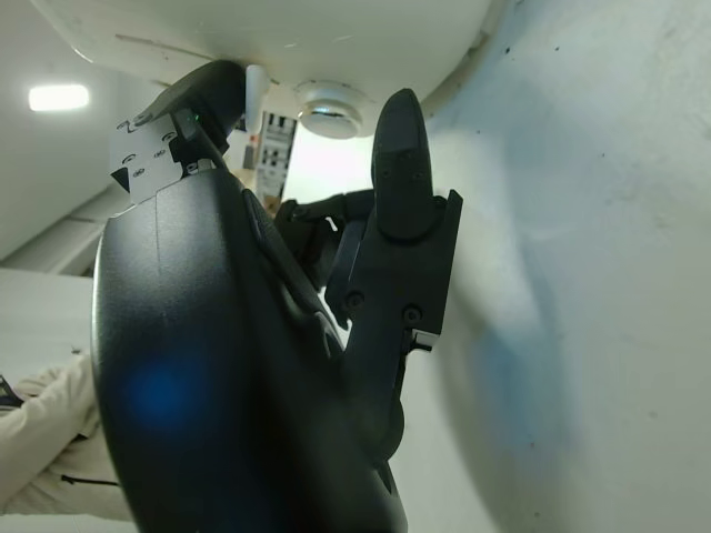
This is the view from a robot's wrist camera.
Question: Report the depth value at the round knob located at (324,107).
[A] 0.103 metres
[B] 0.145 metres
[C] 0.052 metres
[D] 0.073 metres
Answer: [B] 0.145 metres

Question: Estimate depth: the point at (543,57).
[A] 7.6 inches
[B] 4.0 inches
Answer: [B] 4.0 inches

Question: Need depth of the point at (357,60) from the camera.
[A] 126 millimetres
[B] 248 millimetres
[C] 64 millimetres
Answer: [A] 126 millimetres

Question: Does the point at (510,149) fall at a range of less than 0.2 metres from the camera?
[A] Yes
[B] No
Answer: [A] Yes

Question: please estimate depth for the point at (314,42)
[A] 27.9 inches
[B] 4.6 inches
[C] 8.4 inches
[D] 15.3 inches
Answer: [B] 4.6 inches

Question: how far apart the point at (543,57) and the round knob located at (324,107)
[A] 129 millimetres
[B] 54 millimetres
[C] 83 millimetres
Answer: [C] 83 millimetres

